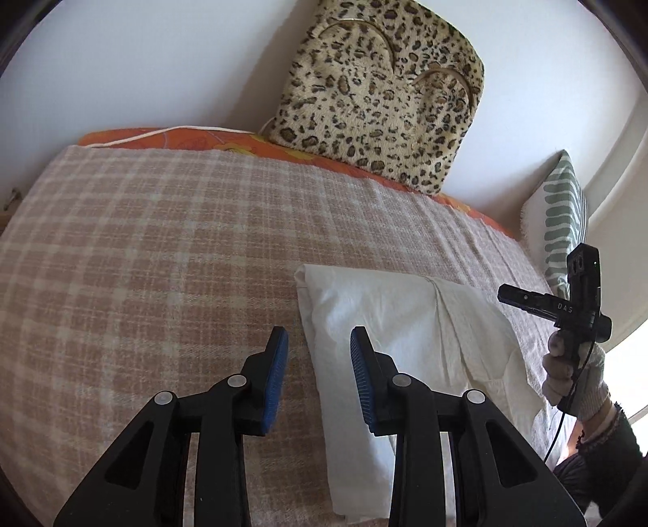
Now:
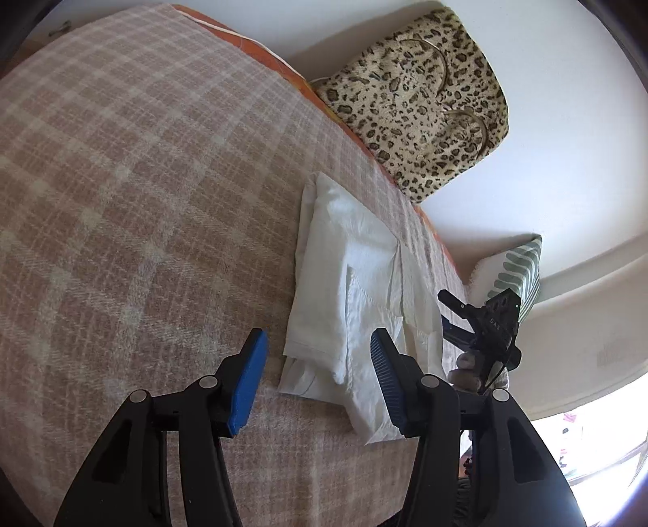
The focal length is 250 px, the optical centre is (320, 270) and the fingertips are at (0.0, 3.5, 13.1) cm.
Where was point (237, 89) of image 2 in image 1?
[174, 208]
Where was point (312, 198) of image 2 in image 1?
[309, 311]
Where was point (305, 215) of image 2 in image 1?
[309, 337]
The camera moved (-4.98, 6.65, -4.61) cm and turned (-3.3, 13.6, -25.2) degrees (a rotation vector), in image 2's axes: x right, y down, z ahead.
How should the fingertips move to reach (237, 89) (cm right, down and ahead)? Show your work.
Match in image 1: (174, 208)
Lens distortion: significant, but it mostly cancels in the depth
Corrected for the turn = (174, 208) rotated by (3.3, -13.6, 25.2) degrees = (133, 97)
Shift in x = 133 - 237 = -104 px
Pixels from centre = 133 - 320 = -187 px
Depth = (focal length * move right - pixels from centre * move ahead) / shift = (250 * (-4.98) - (-187) * (-4.61)) / (-104) = (-1245 - 862.07) / (-104) = -2107.07 / (-104) = 20.3 cm
Right of the camera: about -8.8 cm
Down from the camera: about -19.1 cm
From the fingertips = (right, down, depth) - fingertips = (-8.8, -19.1, 20.3) - (0.0, 3.5, 13.1) = (-8.8, -22.6, 7.2) cm
Would closing now pinch that exact spot? no
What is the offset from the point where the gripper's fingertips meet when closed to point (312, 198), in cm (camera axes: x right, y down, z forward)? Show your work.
Match in image 1: (309, 311)
Lens distortion: small
Corrected for the turn = (309, 311) rotated by (3.3, -13.6, 25.2) degrees = (236, 276)
Shift in y = 276 - 198 = 78 px
Pixels from centre = 276 - 270 = 6 px
Depth = (focal length * move down - pixels from centre * move ahead) / shift = (250 * 6.65 - 6 * (-4.61)) / 78 = (1662.5 - (-27.66)) / 78 = 1690.16 / 78 = 21.7 cm
Right of the camera: about -0.7 cm
Down from the camera: about -6.4 cm
From the fingertips = (right, down, depth) - fingertips = (-0.7, -6.4, 21.7) - (0.0, 3.5, 13.1) = (-0.7, -9.9, 8.6) cm
Would closing now pinch that exact spot? no
